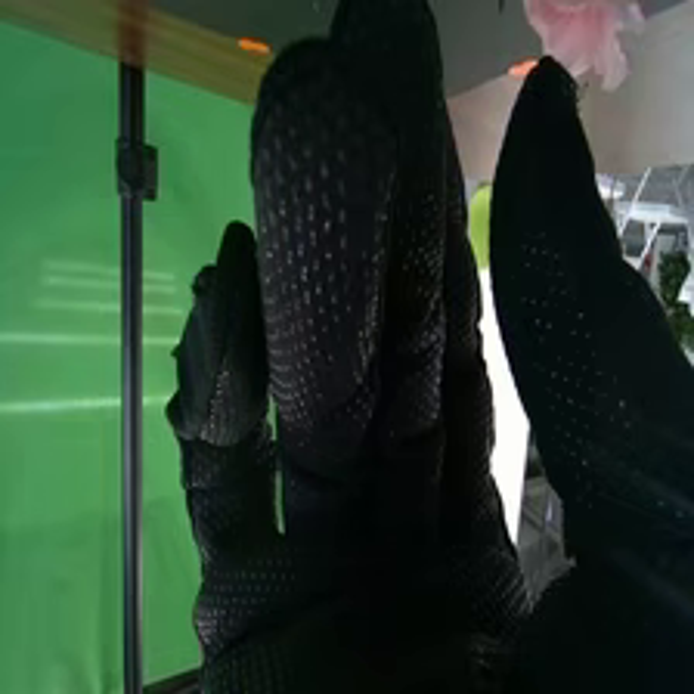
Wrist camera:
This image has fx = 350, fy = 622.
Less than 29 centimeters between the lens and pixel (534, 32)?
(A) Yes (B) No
A
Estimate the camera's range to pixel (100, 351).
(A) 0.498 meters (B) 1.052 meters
B
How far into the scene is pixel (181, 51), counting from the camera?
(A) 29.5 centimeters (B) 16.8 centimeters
A
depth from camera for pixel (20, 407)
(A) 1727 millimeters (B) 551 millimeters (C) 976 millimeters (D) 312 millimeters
C
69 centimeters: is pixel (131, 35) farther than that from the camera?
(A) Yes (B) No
B
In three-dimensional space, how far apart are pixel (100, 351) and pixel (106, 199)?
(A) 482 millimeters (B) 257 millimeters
B
